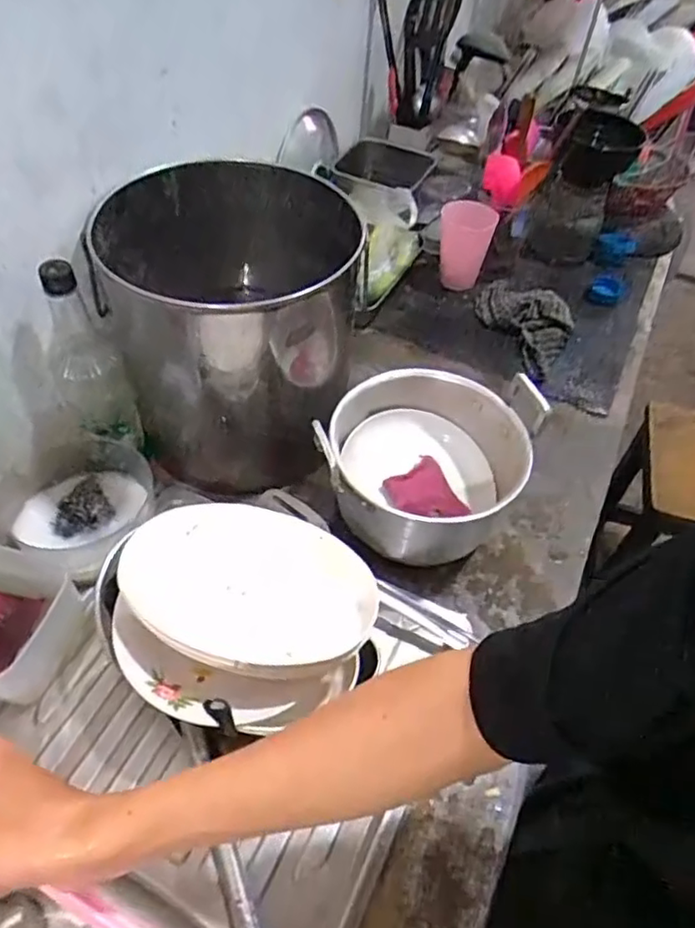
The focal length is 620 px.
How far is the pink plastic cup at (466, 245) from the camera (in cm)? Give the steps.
Opposite edges: (476, 201), (445, 288)
Physical size ~ 14.8 cm
Size in pixels = sqrt((476 - 445)**2 + (288 - 201)**2) = 92 px
Distance = focal length * physical size / size in pixels = 620 * 14.8 / 92 = 99.7 cm
